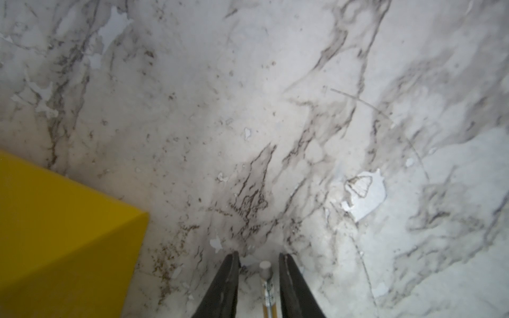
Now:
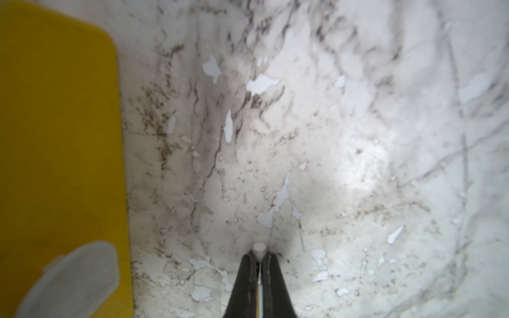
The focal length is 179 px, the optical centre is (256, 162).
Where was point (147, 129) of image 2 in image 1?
[154, 274]
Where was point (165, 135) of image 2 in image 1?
[167, 280]
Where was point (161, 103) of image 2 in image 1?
[170, 258]
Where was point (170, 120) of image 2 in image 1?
[173, 270]
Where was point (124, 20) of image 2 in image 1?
[158, 206]
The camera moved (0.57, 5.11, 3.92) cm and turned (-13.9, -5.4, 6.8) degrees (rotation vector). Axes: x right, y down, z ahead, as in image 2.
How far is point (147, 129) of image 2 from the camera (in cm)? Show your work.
In image 1: (154, 274)
Lens distortion: small, but non-square pixels can throw off triangulation
Estimated depth ≈ 7.7 cm
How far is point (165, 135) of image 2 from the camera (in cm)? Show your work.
In image 1: (167, 280)
Lens distortion: small, but non-square pixels can throw off triangulation
Estimated depth ≈ 7.7 cm
